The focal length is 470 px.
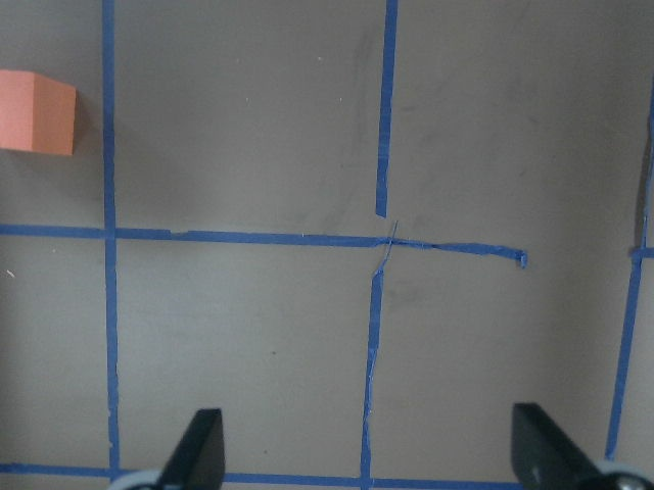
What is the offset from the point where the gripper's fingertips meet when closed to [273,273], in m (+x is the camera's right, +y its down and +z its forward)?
(-0.063, -0.034, 0.274)

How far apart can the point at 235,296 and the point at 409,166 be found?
0.646 feet

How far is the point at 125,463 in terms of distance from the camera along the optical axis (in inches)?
18.15

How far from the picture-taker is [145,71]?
1.344ft

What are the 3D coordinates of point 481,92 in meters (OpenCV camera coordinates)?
(0.133, -0.134, 0.412)

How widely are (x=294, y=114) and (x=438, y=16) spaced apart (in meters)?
0.148

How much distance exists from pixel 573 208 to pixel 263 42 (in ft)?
1.022

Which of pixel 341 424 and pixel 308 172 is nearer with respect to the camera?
pixel 308 172

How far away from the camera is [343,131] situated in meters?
0.417

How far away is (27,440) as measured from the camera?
0.457 m

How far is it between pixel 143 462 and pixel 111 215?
0.242 m

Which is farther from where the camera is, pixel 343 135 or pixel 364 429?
pixel 364 429

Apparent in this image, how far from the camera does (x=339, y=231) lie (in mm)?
429

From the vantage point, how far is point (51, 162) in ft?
1.380

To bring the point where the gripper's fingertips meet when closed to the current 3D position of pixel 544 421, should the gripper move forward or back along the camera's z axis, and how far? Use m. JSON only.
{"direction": "back", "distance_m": 0.029}

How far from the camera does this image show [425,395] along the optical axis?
45.2cm

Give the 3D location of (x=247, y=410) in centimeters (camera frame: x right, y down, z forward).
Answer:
(-7.7, 15.7, 45.4)

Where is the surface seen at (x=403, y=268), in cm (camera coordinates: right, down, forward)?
(6.9, 2.0, 43.4)

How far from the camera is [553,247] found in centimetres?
43.2

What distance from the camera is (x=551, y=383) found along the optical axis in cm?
45.1

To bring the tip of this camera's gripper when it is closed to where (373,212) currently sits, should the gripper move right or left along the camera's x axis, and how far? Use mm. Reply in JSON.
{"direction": "right", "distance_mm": 28}

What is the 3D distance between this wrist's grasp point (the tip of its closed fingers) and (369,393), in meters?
0.304

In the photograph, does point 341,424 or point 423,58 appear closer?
point 423,58

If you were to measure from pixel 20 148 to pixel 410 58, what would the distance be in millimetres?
321

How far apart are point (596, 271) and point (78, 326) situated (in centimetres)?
48.2
